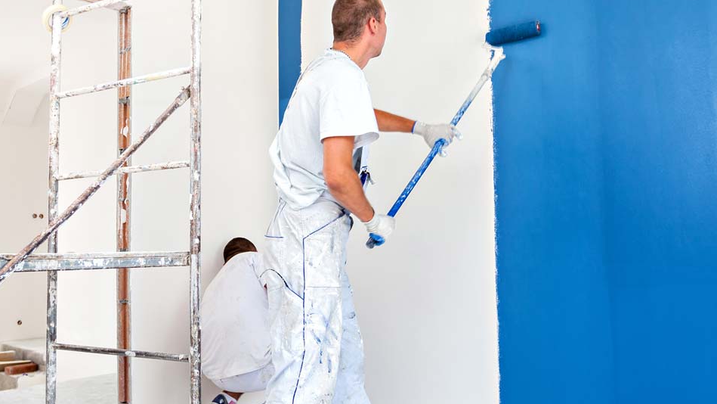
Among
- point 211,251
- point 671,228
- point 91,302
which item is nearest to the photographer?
point 671,228

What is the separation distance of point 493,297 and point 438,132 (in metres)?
0.75

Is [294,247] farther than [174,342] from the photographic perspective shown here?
No

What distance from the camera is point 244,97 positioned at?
329 centimetres

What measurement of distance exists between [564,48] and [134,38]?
182cm

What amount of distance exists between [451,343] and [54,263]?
1.75 m

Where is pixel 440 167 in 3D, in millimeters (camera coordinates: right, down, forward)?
(351, -146, 2784)

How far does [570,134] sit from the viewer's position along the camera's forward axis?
243 cm

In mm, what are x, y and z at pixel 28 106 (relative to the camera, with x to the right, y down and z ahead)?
(-2938, -847, 5704)

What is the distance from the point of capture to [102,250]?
4.09 metres

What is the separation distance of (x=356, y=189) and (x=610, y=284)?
1134 mm

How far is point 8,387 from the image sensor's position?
4.35 m

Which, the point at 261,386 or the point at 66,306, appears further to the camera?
the point at 66,306

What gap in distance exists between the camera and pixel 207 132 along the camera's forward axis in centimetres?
307

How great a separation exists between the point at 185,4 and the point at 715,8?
2209 millimetres

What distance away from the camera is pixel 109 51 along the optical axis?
12.8 ft

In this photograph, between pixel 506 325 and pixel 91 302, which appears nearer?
pixel 506 325

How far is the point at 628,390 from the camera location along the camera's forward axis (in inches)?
88.3

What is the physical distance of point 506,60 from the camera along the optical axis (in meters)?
2.62

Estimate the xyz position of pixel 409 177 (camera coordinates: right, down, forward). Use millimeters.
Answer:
(230, -108, 2897)

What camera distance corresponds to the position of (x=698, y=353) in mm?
2110

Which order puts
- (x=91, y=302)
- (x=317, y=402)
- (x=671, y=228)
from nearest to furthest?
1. (x=317, y=402)
2. (x=671, y=228)
3. (x=91, y=302)

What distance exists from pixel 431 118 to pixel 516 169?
1.54ft
